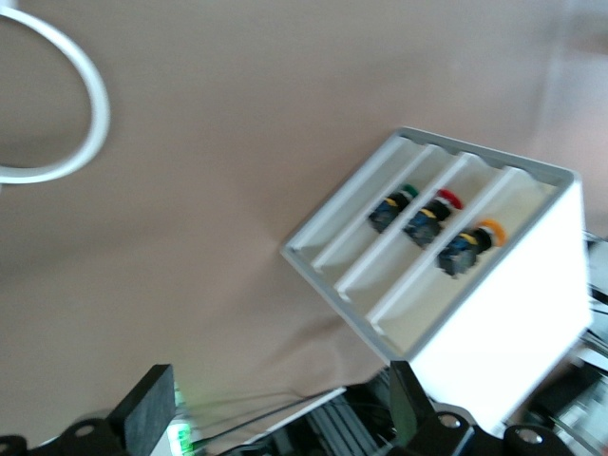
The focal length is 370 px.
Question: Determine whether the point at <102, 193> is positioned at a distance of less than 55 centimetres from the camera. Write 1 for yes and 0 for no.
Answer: 1

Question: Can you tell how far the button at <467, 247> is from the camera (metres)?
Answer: Approx. 0.413 metres

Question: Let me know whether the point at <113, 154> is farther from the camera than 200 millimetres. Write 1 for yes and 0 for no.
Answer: 1

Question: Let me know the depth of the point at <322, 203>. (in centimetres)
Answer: Approx. 59.6 centimetres

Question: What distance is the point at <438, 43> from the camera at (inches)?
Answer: Approx. 22.4 inches

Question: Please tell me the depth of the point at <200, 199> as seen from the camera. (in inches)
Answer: Approx. 19.5 inches

